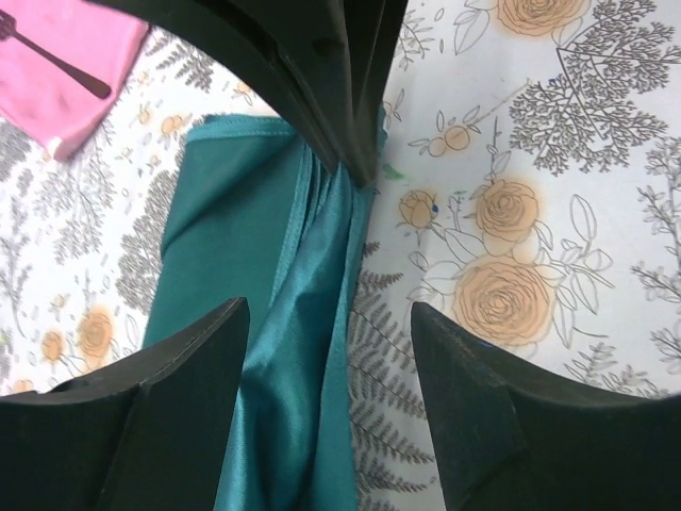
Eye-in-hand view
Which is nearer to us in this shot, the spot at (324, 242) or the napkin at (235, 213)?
spot at (324, 242)
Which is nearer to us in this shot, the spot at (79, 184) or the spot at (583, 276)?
spot at (583, 276)
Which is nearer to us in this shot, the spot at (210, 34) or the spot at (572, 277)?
spot at (210, 34)
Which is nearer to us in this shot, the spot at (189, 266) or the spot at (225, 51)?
spot at (225, 51)
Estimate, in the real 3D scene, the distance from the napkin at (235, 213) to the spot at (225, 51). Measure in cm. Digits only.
12.0
